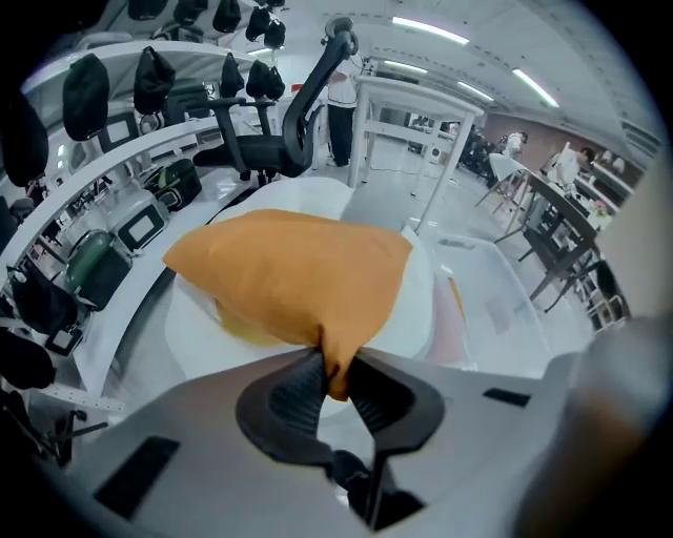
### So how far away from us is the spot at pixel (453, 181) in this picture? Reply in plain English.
The spot at pixel (453, 181) is at a depth of 216.5 centimeters.

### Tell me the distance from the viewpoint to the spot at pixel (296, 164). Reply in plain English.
From the viewpoint of this photo, the spot at pixel (296, 164) is 68.1 centimeters away.

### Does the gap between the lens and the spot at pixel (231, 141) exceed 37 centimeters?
yep

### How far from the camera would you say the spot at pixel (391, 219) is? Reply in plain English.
The range from the camera to the spot at pixel (391, 219) is 108.7 centimeters.

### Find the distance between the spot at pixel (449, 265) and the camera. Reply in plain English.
Judging by eye, the spot at pixel (449, 265) is 63.3 centimeters from the camera.

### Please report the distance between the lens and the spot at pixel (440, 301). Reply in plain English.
The depth of the spot at pixel (440, 301) is 37.6 centimeters.

